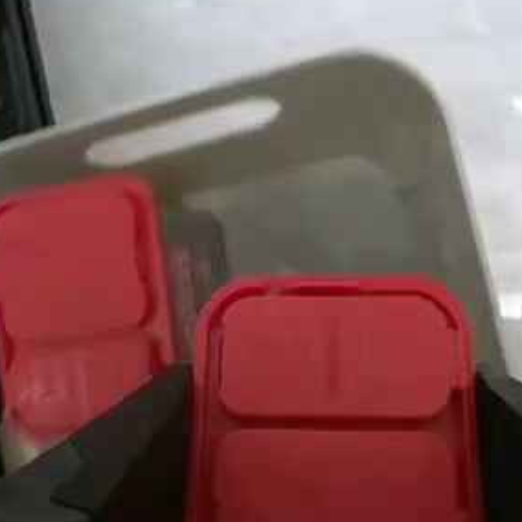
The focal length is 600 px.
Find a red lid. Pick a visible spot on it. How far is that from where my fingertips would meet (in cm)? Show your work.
Where the fingertips would meet: at (330, 389), depth ≈ 11.0 cm
Red lid: at (337, 500), depth ≈ 8.7 cm
Ahead = object depth - fingertip depth = 8.7 - 11.0 = -2.3 cm
Right of the fingertips ≈ -0.1 cm
Down from the fingertips ≈ 1.3 cm
Distance = sqrt(ahead^2 + right^2 + down^2) = sqrt((-2.3)^2 + (-0.1)^2 + 1.3^2) = 2.6 cm
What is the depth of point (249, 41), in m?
0.233
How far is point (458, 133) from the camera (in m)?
0.219
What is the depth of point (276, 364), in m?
0.095
